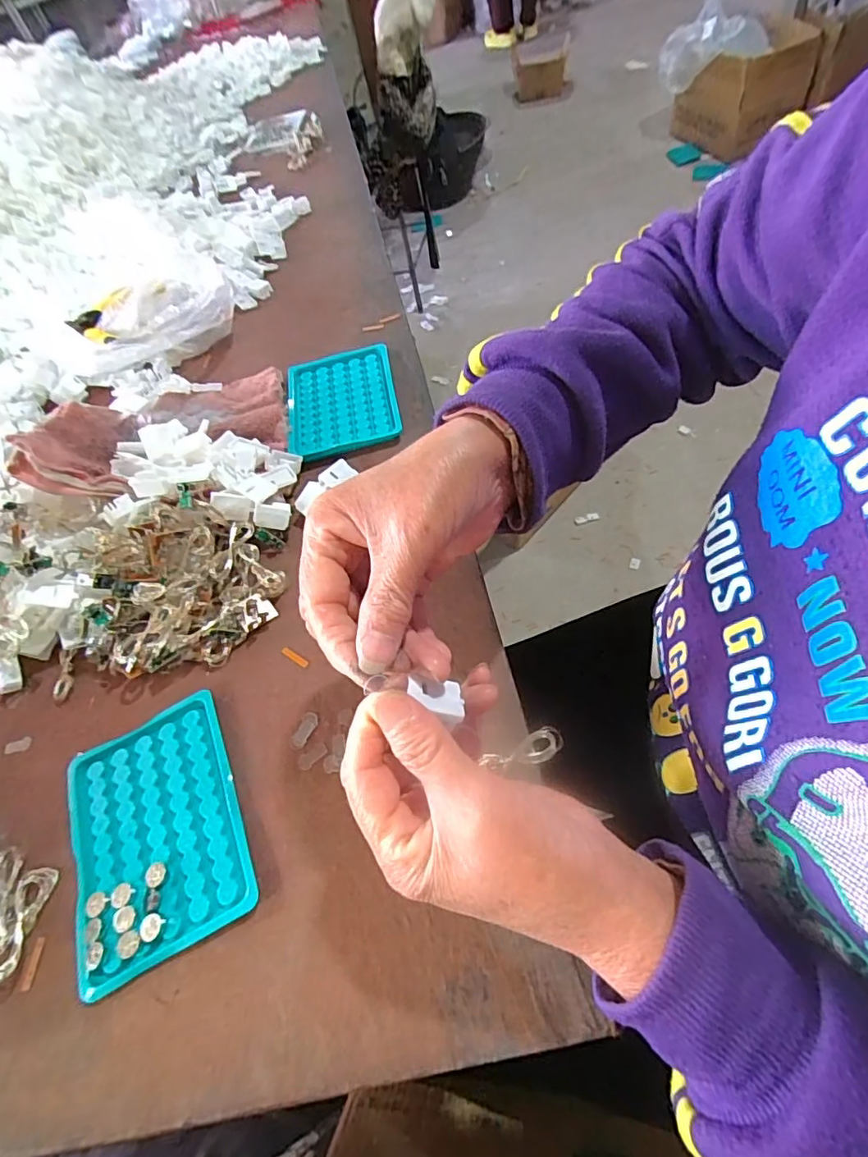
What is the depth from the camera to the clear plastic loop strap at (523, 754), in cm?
23.6
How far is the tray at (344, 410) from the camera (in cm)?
47.1
